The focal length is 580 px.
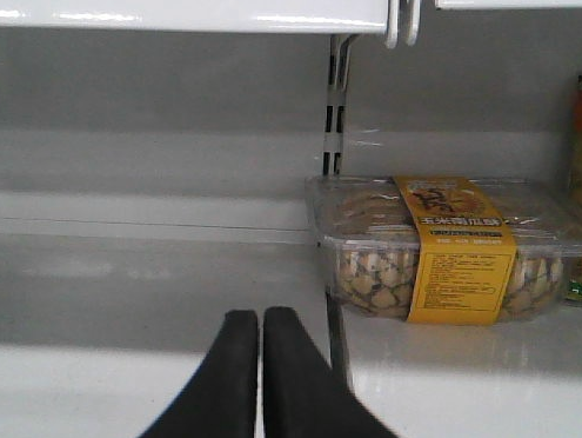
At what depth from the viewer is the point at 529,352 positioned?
488 mm

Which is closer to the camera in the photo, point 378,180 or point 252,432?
point 252,432

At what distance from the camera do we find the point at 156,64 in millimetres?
570

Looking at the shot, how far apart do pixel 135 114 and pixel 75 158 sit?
8.4 cm

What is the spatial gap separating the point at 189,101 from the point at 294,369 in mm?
525

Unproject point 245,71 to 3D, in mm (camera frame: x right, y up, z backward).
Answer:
(-46, 148, -573)

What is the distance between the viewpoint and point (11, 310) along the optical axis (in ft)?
1.695

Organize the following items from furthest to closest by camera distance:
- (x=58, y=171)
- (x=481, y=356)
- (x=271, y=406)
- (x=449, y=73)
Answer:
(x=58, y=171), (x=449, y=73), (x=481, y=356), (x=271, y=406)

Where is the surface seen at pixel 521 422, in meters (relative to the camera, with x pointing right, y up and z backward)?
(0.159, -0.141, -0.417)

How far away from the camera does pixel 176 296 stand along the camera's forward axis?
54.5 centimetres

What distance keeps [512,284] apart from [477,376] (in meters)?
0.086

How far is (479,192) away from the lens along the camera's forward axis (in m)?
0.548

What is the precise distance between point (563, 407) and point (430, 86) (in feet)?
1.012

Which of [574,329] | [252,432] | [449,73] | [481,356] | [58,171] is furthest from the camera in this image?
[58,171]

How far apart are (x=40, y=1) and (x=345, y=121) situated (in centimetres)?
41.1

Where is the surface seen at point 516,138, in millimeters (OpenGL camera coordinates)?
(226, 81, -597)

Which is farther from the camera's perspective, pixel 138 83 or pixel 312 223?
pixel 138 83

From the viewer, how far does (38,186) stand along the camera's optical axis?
62.2cm

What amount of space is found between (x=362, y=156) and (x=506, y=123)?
14.3 cm

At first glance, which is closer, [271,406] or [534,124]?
[271,406]

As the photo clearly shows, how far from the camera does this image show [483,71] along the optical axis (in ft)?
1.871

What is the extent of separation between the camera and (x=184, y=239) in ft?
2.114

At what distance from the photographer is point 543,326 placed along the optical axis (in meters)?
0.522
